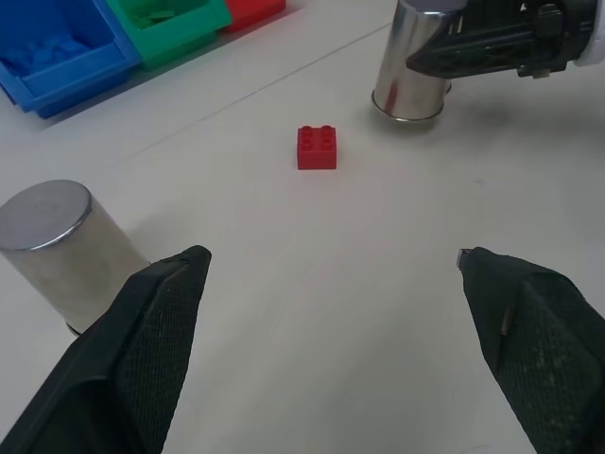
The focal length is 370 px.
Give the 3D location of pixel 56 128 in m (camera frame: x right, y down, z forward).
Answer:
(-0.240, -0.099, 0.358)

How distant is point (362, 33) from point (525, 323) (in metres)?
0.449

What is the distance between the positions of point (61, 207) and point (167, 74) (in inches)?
11.02

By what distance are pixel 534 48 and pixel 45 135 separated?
0.410 m

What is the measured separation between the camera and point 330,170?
0.976ft

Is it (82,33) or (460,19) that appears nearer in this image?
(460,19)

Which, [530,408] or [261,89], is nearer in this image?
[530,408]

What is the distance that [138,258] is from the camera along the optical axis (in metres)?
0.221

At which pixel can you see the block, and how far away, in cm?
(317, 148), 29.1 cm

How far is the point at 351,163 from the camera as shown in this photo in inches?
11.89

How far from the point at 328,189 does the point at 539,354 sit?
22.5cm

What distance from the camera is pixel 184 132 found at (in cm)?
34.1

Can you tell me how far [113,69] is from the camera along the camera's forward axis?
0.372 m

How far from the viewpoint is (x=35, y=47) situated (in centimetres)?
44.8

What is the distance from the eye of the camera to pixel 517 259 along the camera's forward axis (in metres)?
0.084

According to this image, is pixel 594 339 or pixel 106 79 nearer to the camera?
pixel 594 339

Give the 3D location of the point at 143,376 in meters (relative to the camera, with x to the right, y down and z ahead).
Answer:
(-0.027, 0.025, 0.063)

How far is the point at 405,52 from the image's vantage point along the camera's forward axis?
26.8cm
